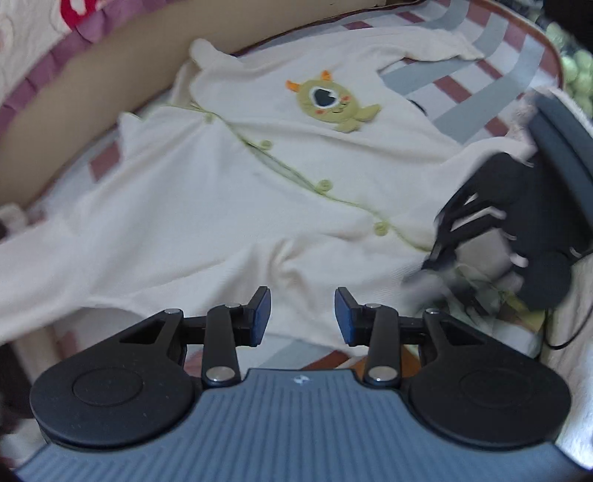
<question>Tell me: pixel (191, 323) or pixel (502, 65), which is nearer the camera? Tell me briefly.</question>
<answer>Pixel (191, 323), I think.</answer>
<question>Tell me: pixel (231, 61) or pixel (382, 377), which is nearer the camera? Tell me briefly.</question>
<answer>Pixel (382, 377), I think.</answer>
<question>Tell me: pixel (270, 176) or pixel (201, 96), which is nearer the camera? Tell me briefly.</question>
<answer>Pixel (270, 176), I think.</answer>
